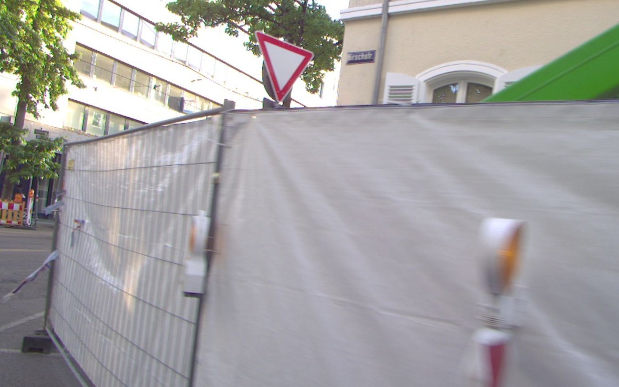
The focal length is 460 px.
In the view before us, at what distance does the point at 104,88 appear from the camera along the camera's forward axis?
96.0 feet

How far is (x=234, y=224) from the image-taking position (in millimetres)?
2137

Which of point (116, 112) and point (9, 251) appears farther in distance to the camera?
point (116, 112)

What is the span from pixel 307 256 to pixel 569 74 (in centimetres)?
111

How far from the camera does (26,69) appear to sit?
71.8 ft

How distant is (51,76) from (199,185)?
72.7 feet

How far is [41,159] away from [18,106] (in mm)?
6167

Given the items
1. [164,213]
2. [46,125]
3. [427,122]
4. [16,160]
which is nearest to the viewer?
[427,122]

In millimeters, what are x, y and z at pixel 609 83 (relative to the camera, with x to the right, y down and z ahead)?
(848, -301, 1238)

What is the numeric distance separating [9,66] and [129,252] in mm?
26726

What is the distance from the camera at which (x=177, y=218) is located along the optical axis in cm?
270

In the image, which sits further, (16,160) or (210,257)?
(16,160)

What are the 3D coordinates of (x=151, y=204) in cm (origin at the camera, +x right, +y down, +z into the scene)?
(-94, 7, 291)

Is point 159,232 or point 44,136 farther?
point 44,136

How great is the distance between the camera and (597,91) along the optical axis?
1.28 m

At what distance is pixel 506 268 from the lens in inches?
47.6

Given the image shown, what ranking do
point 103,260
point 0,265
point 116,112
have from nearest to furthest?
1. point 103,260
2. point 0,265
3. point 116,112

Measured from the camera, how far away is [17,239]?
16.2 m

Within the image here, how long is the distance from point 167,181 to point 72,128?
28.9 metres

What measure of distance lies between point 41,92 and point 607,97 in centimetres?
2470

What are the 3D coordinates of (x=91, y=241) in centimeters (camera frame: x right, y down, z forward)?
(-183, 41, 411)

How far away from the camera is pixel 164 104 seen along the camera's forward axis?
108 feet

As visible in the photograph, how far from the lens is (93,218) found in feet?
13.3
